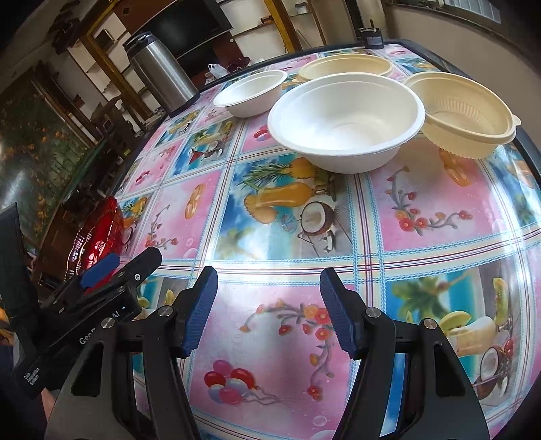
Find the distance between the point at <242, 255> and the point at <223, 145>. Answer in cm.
18.8 centimetres
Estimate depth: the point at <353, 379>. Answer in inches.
3.8 inches
